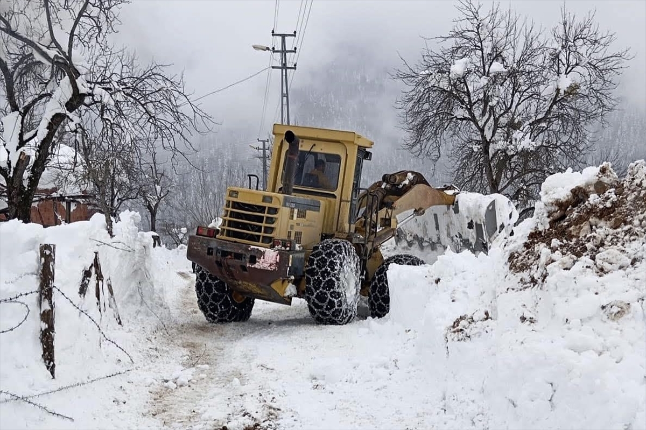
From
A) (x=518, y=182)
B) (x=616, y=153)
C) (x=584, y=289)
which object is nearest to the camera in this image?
(x=584, y=289)

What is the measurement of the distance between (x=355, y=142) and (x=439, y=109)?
8834 millimetres

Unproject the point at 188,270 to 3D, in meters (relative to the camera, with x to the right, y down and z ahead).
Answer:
(-5.75, 2.36, 26.36)

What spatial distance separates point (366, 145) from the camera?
1007 cm

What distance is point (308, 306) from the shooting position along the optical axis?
29.9 feet

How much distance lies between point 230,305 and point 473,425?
557 cm

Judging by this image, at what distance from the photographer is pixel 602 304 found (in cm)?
453

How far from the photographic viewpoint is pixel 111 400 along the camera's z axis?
558 cm

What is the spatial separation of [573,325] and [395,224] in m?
6.03

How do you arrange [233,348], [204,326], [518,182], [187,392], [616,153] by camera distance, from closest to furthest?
[187,392]
[233,348]
[204,326]
[518,182]
[616,153]

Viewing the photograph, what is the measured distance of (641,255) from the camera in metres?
4.80

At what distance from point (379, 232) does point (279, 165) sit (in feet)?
6.66

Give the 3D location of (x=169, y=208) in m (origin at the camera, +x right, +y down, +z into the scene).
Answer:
(-15.66, -0.71, 63.03)

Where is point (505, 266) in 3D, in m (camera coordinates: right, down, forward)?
(1.84, 0.52, 6.23)

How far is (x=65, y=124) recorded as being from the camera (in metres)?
9.41

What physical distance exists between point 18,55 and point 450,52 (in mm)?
12338

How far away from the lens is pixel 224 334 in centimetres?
890

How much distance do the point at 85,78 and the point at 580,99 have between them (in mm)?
13829

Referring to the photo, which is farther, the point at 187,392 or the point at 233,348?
the point at 233,348

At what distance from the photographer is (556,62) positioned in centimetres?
1769

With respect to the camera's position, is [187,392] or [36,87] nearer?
[187,392]

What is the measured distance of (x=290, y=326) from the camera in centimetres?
916

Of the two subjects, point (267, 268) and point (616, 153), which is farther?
point (616, 153)
